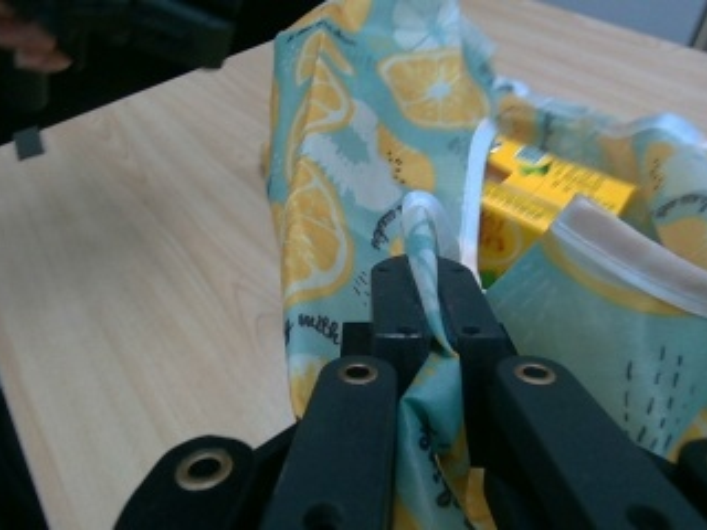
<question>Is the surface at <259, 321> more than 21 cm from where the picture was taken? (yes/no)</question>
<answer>yes</answer>
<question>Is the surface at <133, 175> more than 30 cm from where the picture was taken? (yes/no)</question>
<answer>yes</answer>
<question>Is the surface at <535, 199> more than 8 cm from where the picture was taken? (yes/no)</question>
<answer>yes</answer>
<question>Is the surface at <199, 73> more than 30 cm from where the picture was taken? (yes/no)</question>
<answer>yes</answer>
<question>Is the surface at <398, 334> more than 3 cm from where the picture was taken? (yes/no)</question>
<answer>yes</answer>
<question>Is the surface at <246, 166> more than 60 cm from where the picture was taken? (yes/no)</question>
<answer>no</answer>
